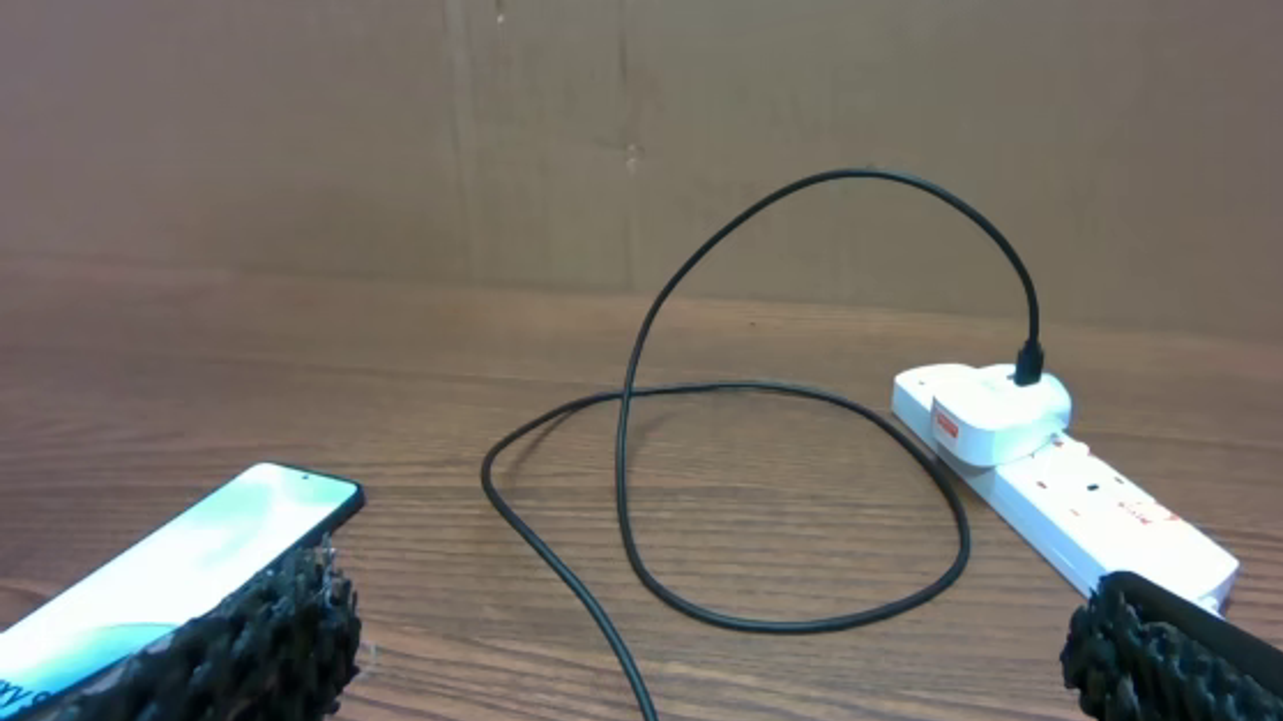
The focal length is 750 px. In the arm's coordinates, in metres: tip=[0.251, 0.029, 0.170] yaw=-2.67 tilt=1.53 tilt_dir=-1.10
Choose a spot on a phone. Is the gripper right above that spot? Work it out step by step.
Phone: at (279, 507)
Where the gripper would land: below the picture
Offset right in the picture ≈ -0.228 m
Offset up in the picture ≈ 0.226 m
Picture right, in the arm's axes = (cos(yaw), sin(yaw)) = (cos(-2.67), sin(-2.67)) = (-0.891, -0.454)
Picture up, in the arm's axes = (-sin(yaw), cos(yaw)) = (0.454, -0.891)
Move = offset right * picture right + offset up * picture up = -0.228 * (-0.891, -0.454) + 0.226 * (0.454, -0.891) = (0.306, -0.098) m
Goal = tip + move = (0.251, 0.029) + (0.306, -0.098) = (0.557, -0.069) m
Distance to move = sqrt(0.306^2 + (-0.098)^2) = 0.321 m
Lined up (within 0.02 m)? 0.321 >= 0.02, so no
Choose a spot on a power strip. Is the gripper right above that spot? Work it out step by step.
Power strip: at (991, 424)
Where the gripper would land: below the picture
Offset right in the picture ≈ 0.131 m
Offset up in the picture ≈ 0.246 m
Picture right, in the arm's axes = (cos(yaw), sin(yaw)) = (cos(-2.67), sin(-2.67)) = (-0.891, -0.454)
Picture up, in the arm's axes = (-sin(yaw), cos(yaw)) = (0.454, -0.891)
Move = offset right * picture right + offset up * picture up = 0.131 * (-0.891, -0.454) + 0.246 * (0.454, -0.891) = (-0.005, -0.279) m
Goal = tip + move = (0.251, 0.029) + (-0.005, -0.279) = (0.246, -0.250) m
Distance to move = sqrt((-0.005)^2 + (-0.279)^2) = 0.279 m
Lined up (within 0.02 m)? 0.279 >= 0.02, so no
